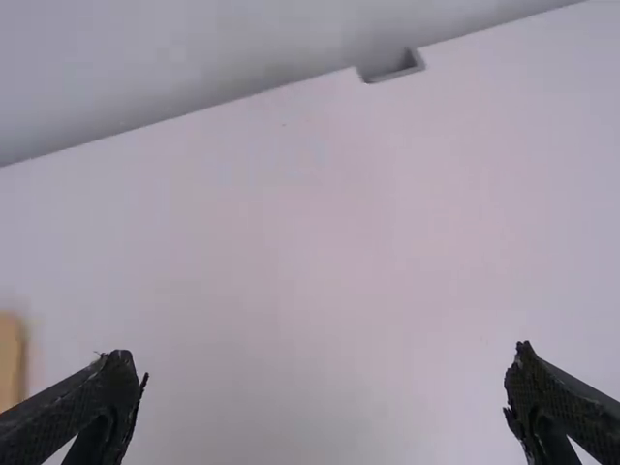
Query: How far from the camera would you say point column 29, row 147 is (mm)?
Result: 387 mm.
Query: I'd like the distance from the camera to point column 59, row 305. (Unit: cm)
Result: 29.8 cm.
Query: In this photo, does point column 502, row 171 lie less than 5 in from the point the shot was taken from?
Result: No.
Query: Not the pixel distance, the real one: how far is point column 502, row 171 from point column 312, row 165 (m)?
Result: 0.162 m.
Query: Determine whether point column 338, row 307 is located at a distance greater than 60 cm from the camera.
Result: No.
